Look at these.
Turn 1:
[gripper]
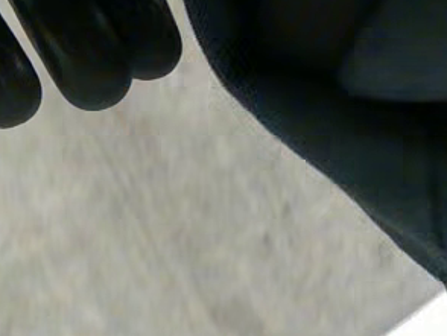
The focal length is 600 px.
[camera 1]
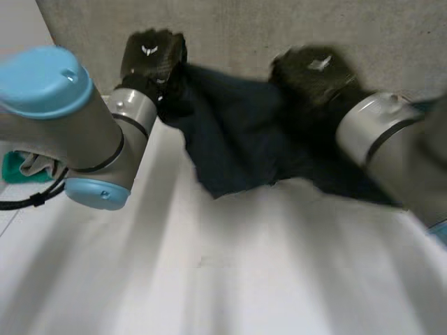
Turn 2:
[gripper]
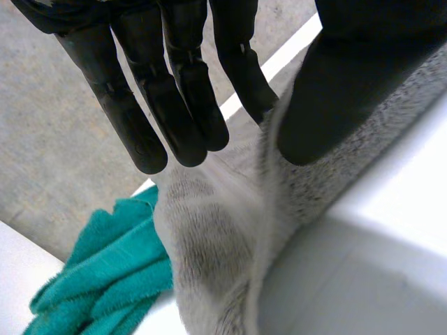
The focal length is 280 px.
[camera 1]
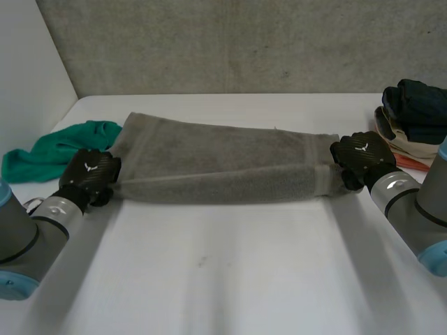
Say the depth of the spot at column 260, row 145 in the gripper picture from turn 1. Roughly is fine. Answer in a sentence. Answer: From where the picture was taken, the spot at column 260, row 145 in the gripper picture from turn 1 is about 646 millimetres away.
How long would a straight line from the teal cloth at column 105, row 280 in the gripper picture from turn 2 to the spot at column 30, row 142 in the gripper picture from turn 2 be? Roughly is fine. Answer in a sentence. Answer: The distance of the teal cloth at column 105, row 280 in the gripper picture from turn 2 from the spot at column 30, row 142 in the gripper picture from turn 2 is about 456 millimetres.
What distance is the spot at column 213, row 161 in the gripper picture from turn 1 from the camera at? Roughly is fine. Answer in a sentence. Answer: Relative to the camera, the spot at column 213, row 161 in the gripper picture from turn 1 sits at a depth of 625 millimetres.
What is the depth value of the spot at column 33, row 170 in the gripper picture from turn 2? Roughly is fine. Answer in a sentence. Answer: The camera sees the spot at column 33, row 170 in the gripper picture from turn 2 at a depth of 548 millimetres.
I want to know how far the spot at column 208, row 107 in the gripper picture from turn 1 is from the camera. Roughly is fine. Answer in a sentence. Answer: The picture puts the spot at column 208, row 107 in the gripper picture from turn 1 at a depth of 630 millimetres.
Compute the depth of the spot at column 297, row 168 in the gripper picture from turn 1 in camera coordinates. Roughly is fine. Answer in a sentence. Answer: The camera's distance to the spot at column 297, row 168 in the gripper picture from turn 1 comes out to 657 millimetres.
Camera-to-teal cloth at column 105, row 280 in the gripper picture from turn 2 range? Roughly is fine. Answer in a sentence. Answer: Seen from the camera, the teal cloth at column 105, row 280 in the gripper picture from turn 2 lies at a depth of 218 millimetres.
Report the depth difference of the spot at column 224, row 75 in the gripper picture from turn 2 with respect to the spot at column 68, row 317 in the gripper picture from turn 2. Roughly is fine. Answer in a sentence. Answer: Measured from the camera, the spot at column 224, row 75 in the gripper picture from turn 2 sits behind the spot at column 68, row 317 in the gripper picture from turn 2 by 453 millimetres.
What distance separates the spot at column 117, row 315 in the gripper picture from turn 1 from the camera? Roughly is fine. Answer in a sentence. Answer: The spot at column 117, row 315 in the gripper picture from turn 1 appears at a camera distance of 578 millimetres.
